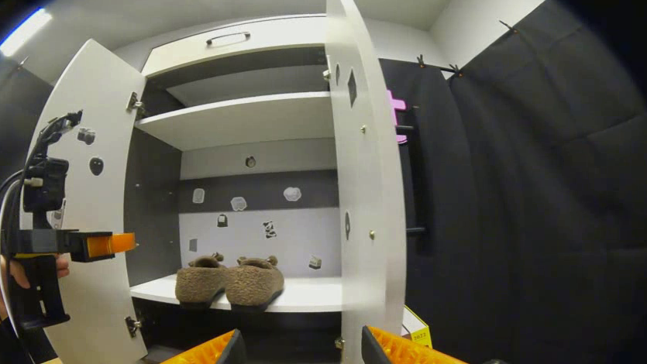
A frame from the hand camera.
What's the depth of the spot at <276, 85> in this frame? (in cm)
The camera is 67.3 cm from the spot at <276, 85>.
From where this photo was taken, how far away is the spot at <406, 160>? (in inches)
The depth is 34.2 in.
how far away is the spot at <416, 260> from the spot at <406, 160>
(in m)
About 0.408 m.
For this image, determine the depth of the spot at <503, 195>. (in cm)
The spot at <503, 195> sits about 70.3 cm away.
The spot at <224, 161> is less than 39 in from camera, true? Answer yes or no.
Yes.
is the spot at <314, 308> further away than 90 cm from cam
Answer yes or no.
No.
